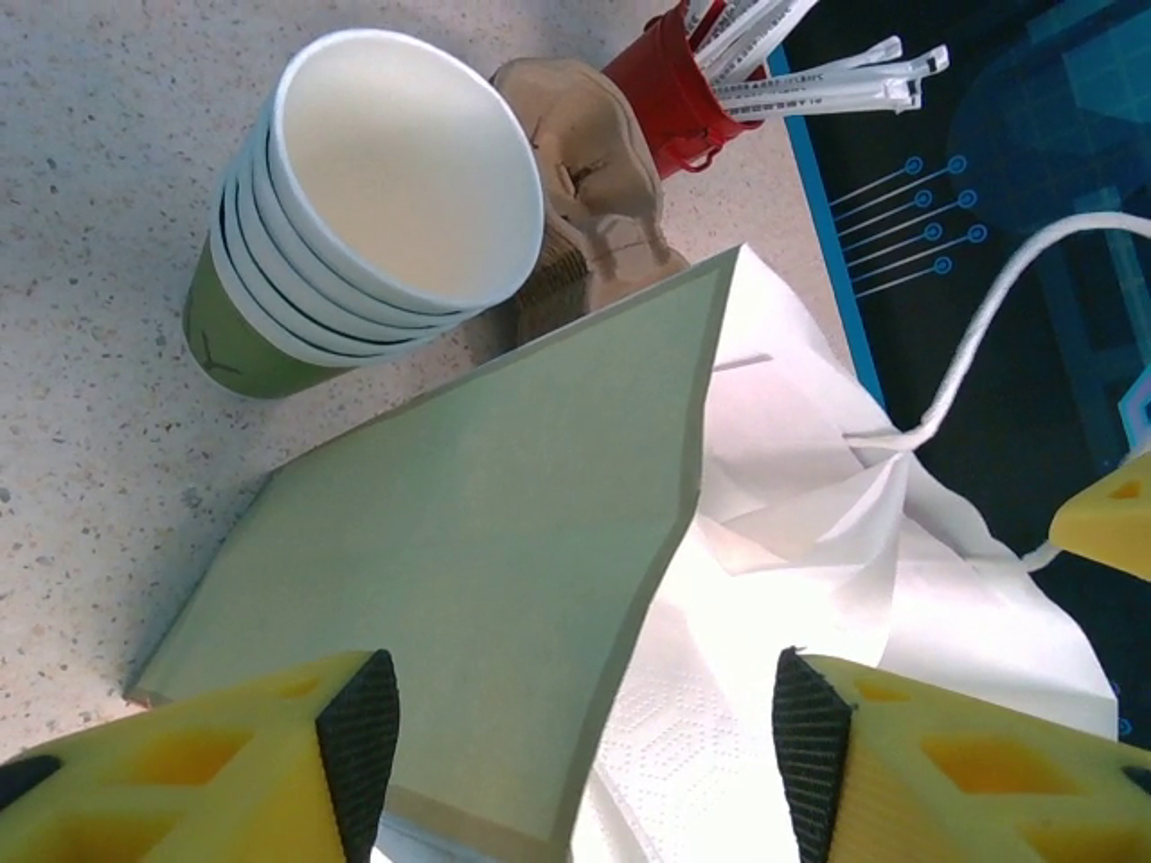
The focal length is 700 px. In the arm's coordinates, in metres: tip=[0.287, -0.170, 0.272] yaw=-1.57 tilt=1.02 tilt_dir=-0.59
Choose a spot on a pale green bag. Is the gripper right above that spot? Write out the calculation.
Pale green bag: at (468, 594)
Spot straight below the gripper: (565, 686)
Error right in the image ~ 0.006 m (as if seen from straight overhead; perspective puts the point's pixel left of the landing spot)
Error up in the image ~ 0.015 m
Image right, in the arm's axes = (cos(yaw), sin(yaw)) = (cos(-1.57), sin(-1.57)) = (0.001, -1.000)
Image up, in the arm's axes = (-sin(yaw), cos(yaw)) = (1.000, 0.001)
Move = error right * image right + error up * image up = 0.006 * (0.001, -1.000) + 0.015 * (1.000, 0.001) = (0.015, -0.006) m
New position = tip + move = (0.287, -0.170) + (0.015, -0.006) = (0.302, -0.176) m
Distance to move = sqrt(0.015**2 + (-0.006)**2) = 0.016 m
Lined up (within 0.02 m)? 0.016 < 0.02, so yes
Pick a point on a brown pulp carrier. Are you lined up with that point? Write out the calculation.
Brown pulp carrier: at (585, 180)
Spot straight below the gripper: (565, 686)
Error right in the image ~ 0.166 m
Error up in the image ~ 0.273 m
Image right, in the arm's axes = (cos(yaw), sin(yaw)) = (cos(-1.57), sin(-1.57)) = (0.001, -1.000)
Image up, in the arm's axes = (-sin(yaw), cos(yaw)) = (1.000, 0.001)
Move = error right * image right + error up * image up = 0.166 * (0.001, -1.000) + 0.273 * (1.000, 0.001) = (0.273, -0.166) m
New position = tip + move = (0.287, -0.170) + (0.273, -0.166) = (0.560, -0.336) m
Distance to move = sqrt(0.273**2 + (-0.166)**2) = 0.320 m
Lined up (within 0.02 m)? 0.320 >= 0.02, so no
